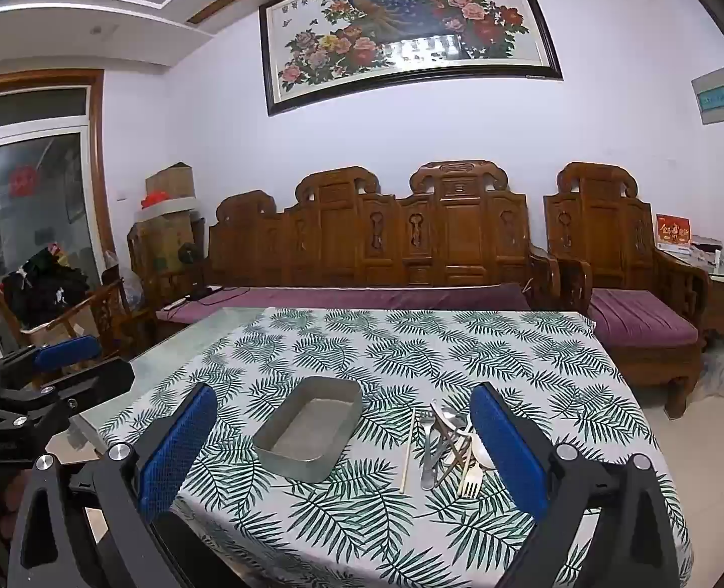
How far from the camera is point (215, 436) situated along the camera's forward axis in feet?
1.61

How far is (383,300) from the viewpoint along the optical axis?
1470 millimetres

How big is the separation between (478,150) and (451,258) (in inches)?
24.01

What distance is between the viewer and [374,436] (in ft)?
1.57

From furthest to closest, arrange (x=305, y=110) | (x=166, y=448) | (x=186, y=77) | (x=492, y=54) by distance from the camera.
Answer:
(x=186, y=77), (x=305, y=110), (x=492, y=54), (x=166, y=448)

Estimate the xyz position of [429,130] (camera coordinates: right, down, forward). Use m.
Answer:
(0.373, -0.886, 1.488)

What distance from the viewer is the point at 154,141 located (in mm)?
1991

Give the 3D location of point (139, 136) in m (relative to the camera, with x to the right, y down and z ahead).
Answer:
(-1.841, -1.350, 1.850)

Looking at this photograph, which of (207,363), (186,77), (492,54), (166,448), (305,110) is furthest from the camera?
(186,77)

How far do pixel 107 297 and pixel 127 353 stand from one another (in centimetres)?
30.5

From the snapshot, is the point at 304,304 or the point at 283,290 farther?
the point at 283,290

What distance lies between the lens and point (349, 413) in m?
0.48

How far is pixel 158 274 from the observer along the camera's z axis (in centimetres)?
178.5

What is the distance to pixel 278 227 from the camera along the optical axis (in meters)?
1.90

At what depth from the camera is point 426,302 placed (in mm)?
1379

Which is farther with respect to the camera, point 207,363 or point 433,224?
point 433,224

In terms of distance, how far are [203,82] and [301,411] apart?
2.58m

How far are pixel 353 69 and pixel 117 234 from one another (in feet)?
6.78

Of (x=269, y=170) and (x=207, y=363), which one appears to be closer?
(x=207, y=363)

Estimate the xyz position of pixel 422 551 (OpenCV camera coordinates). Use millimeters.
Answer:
(77, 301, 265)

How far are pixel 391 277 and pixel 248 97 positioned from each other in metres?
1.61

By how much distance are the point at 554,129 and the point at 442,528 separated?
1.76 metres

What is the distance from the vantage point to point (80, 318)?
3.788 feet
